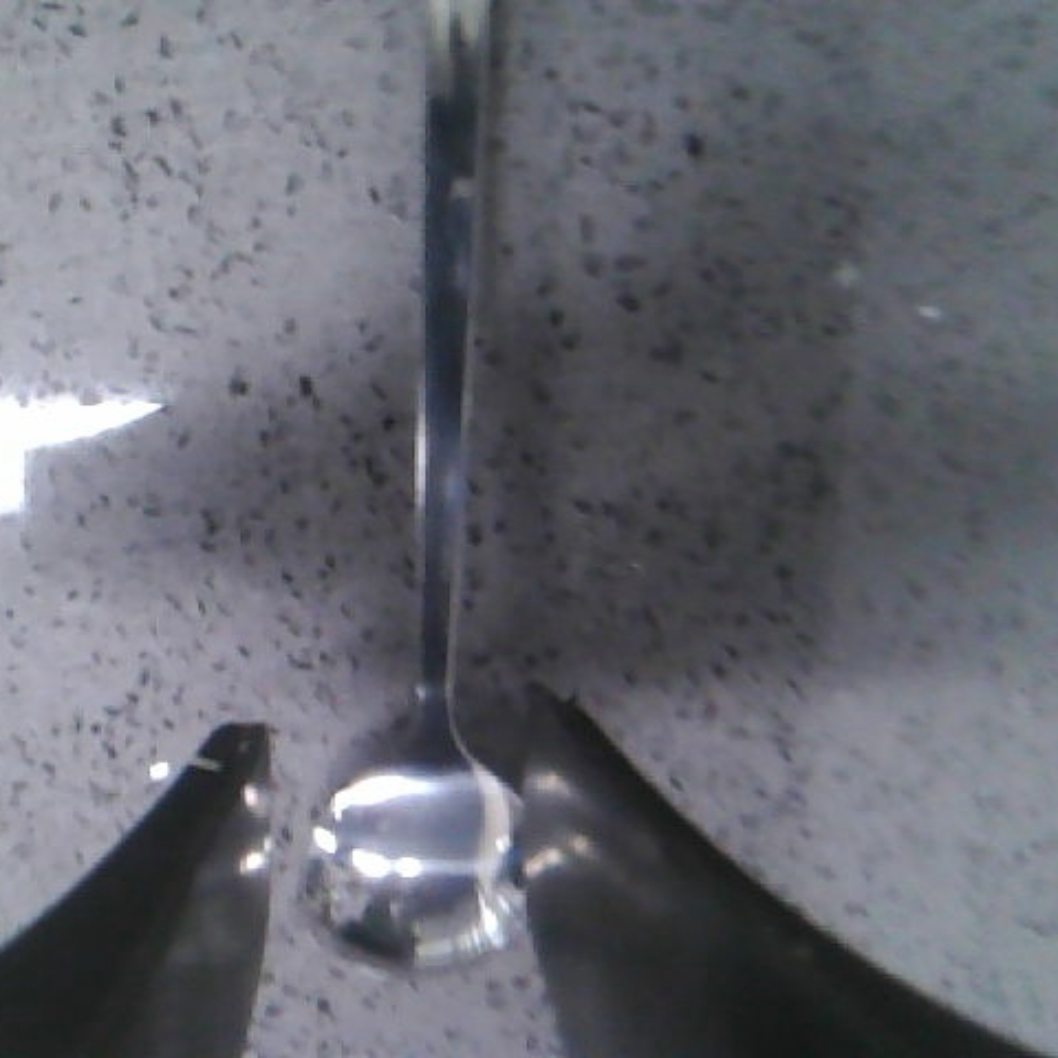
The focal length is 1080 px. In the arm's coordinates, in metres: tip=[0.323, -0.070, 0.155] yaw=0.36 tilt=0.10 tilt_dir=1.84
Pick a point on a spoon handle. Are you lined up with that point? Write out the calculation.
Spoon handle: pixel (441, 364)
Where the gripper would land: (404, 651)
Gap right in the picture ≈ 0.006 m
Gap up in the picture ≈ 0.042 m
Picture right, in the arm's axes = (cos(yaw), sin(yaw)) = (cos(0.36), sin(0.36)) = (0.936, 0.352)
Picture up, in the arm's axes = (-sin(yaw), cos(yaw)) = (-0.352, 0.936)
Move = gap right * picture right + gap up * picture up = 0.006 * (0.936, 0.352) + 0.042 * (-0.352, 0.936) = (-0.009, 0.041) m
Goal = tip + move = (0.323, -0.070) + (-0.009, 0.041) = (0.314, -0.029) m
Distance to move = sqrt((-0.009)^2 + 0.041^2) = 0.042 m
Lined up (within 0.02 m)? 0.042 >= 0.02, so no
